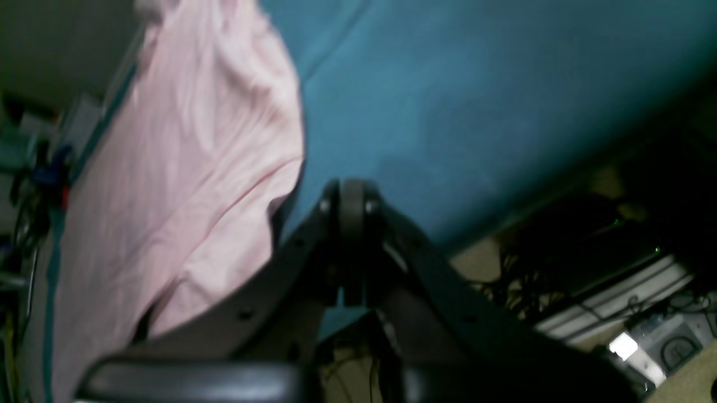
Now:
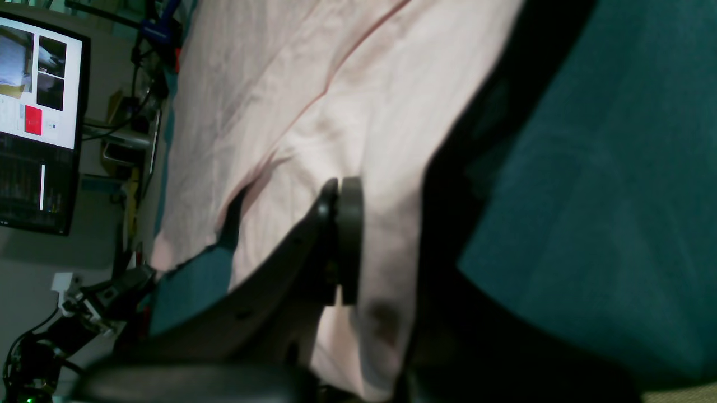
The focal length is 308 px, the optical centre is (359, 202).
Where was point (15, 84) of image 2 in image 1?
out of view
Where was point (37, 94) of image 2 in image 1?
out of view
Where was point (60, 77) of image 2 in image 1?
out of view
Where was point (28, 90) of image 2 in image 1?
out of view
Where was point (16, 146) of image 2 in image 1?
out of view
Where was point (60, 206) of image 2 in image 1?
out of view
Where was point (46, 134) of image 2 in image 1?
out of view
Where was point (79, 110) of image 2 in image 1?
out of view
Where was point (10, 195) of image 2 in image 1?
out of view
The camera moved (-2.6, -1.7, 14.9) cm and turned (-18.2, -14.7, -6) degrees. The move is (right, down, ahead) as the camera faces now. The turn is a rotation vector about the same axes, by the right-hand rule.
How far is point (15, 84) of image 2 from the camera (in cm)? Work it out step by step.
Match in image 1: out of view, so can't triangulate
Depth ≈ 75.3 cm
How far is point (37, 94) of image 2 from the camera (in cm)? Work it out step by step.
Match in image 1: out of view, so can't triangulate
Depth ≈ 77.3 cm
